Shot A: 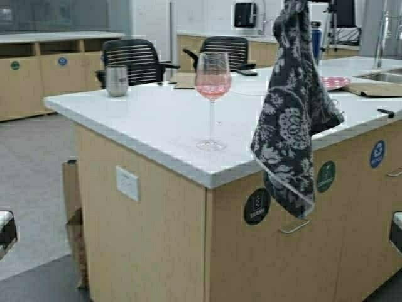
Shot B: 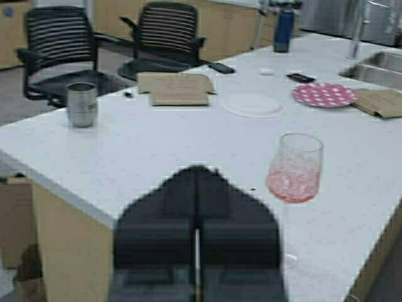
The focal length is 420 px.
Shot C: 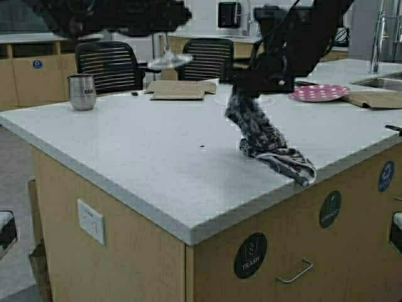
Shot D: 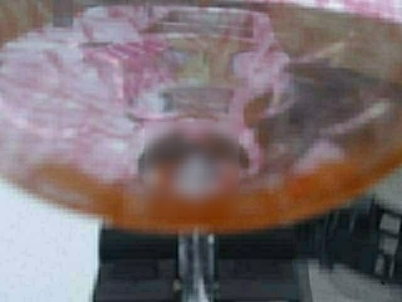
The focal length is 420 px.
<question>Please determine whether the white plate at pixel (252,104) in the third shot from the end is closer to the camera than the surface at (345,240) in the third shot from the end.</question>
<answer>no</answer>
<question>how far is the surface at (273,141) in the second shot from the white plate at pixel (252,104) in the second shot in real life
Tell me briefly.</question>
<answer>Straight line: 0.3 meters.</answer>
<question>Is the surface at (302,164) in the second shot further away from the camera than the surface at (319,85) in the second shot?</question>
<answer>no</answer>
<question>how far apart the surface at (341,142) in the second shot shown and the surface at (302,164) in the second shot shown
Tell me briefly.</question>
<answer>Roughly 0.6 meters in a straight line.</answer>
